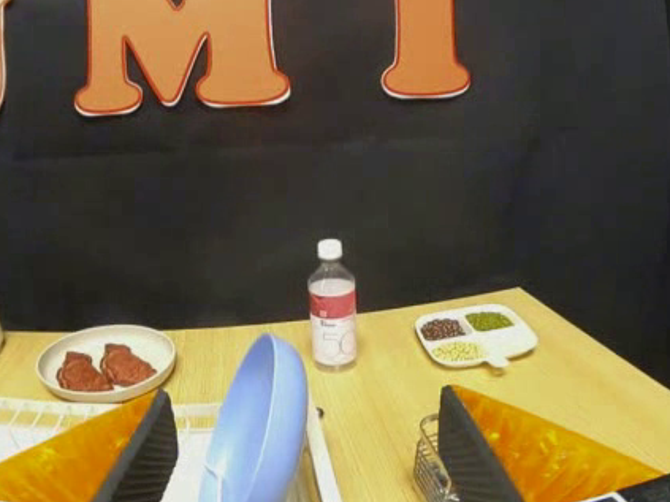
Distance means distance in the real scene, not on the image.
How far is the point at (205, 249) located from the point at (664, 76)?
Somewhere around 937 mm.
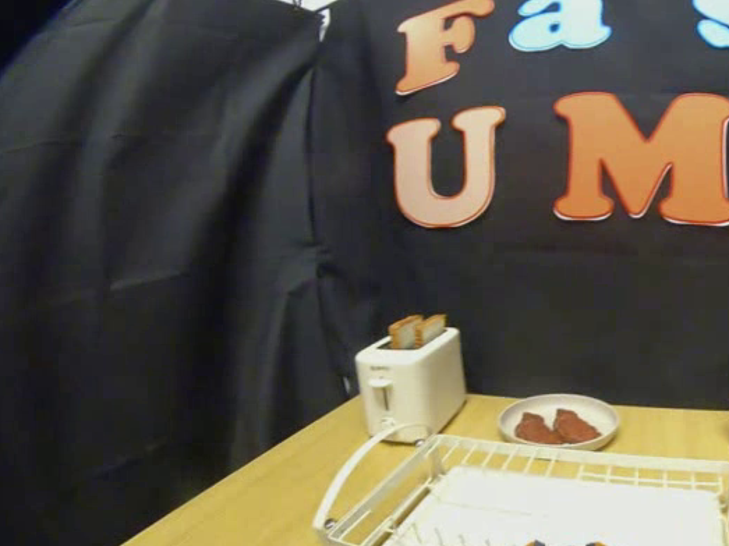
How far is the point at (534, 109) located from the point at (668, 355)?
Somewhere around 624 mm.
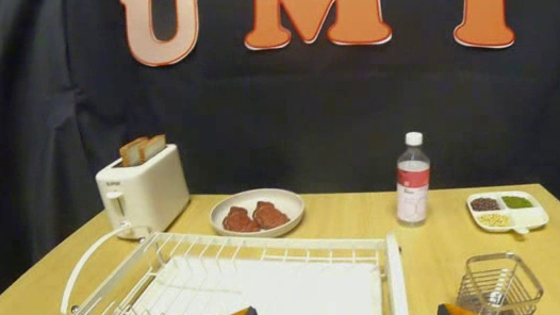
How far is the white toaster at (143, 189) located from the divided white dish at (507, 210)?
Somewhere around 696 mm.
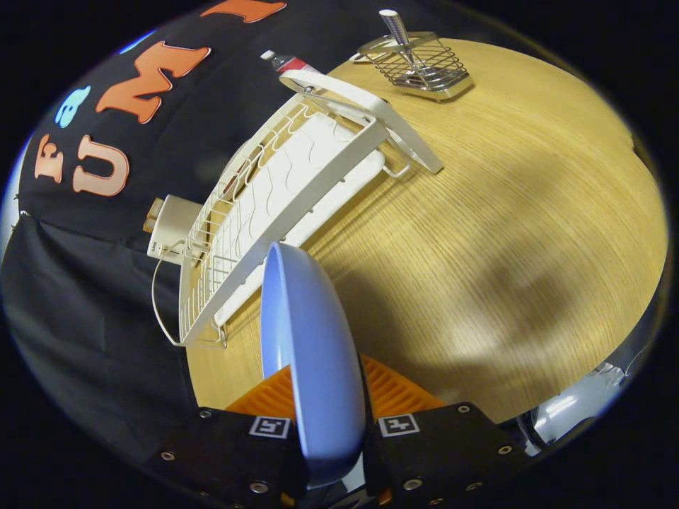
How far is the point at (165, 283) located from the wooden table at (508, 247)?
Somewhere around 1029 mm.
